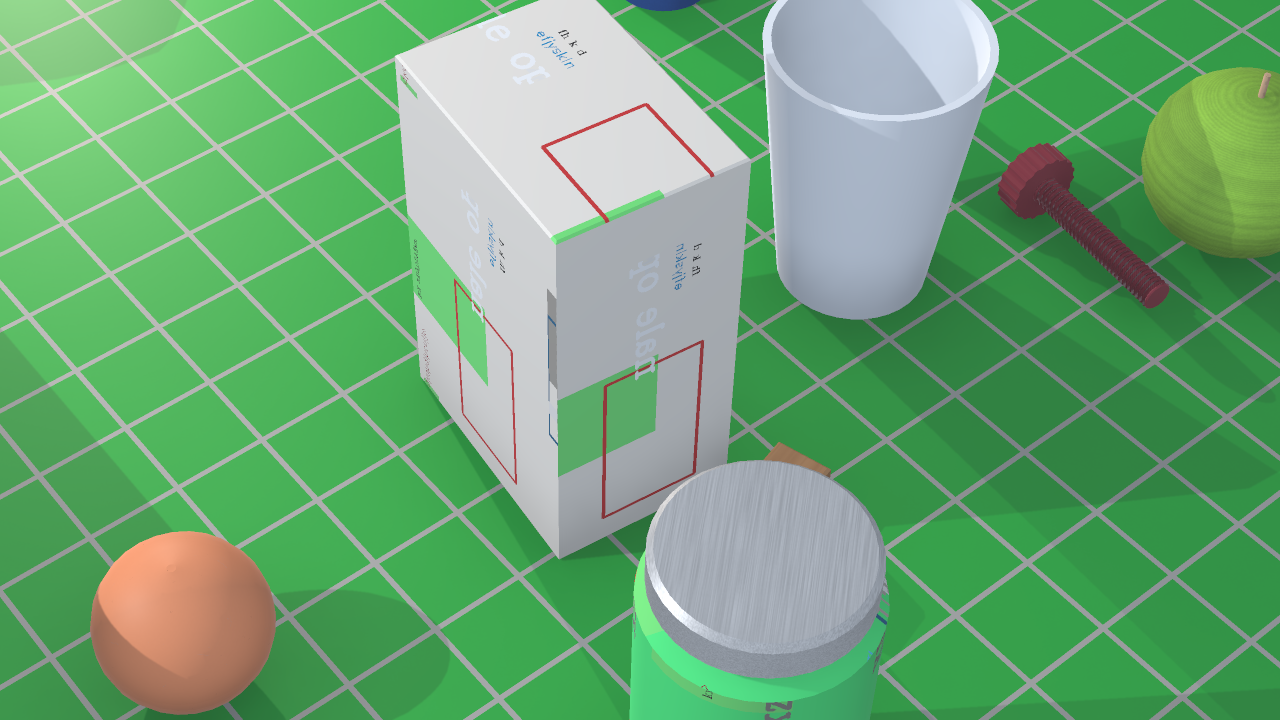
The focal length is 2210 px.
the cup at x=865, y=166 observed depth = 749 millimetres
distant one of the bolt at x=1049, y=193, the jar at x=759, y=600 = the bolt
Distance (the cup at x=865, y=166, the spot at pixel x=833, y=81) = 71 millimetres
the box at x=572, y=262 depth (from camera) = 640 millimetres
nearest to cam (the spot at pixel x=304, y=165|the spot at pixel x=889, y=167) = the spot at pixel x=889, y=167
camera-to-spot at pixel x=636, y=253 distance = 654 millimetres
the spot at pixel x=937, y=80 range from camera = 798 millimetres
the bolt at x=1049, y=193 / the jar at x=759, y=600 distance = 327 millimetres
